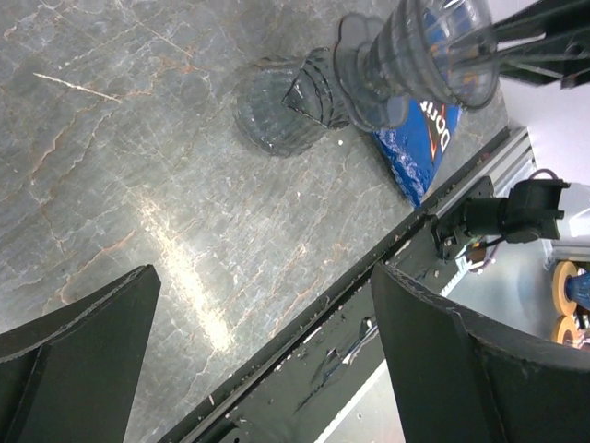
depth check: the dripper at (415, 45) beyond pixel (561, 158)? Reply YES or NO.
NO

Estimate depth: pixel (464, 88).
Somewhere near 30.3 cm.

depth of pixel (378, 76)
28.3 cm or so.

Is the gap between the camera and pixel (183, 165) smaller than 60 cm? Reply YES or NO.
YES

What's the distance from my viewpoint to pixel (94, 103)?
About 33.1 cm.

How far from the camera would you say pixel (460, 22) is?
About 30.5 cm.

